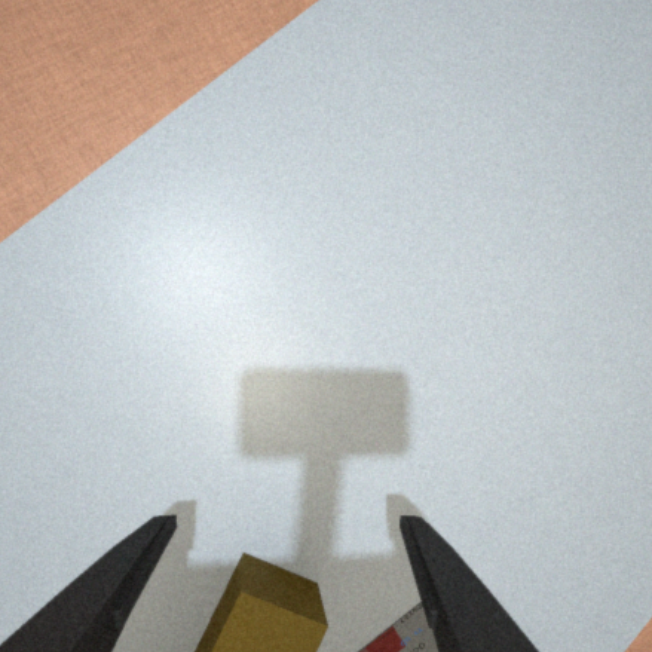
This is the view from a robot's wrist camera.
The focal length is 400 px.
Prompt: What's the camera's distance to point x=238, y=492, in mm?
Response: about 147 millimetres

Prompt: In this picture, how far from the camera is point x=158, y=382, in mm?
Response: about 143 millimetres

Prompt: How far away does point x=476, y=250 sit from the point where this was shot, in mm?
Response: about 166 millimetres

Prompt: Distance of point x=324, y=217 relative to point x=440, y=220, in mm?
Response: about 48 millimetres

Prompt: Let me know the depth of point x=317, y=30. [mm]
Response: about 155 millimetres

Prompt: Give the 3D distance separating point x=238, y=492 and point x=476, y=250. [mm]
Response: about 134 millimetres

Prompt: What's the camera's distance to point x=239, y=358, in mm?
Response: about 148 millimetres

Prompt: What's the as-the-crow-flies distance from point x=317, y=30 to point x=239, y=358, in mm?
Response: about 132 millimetres

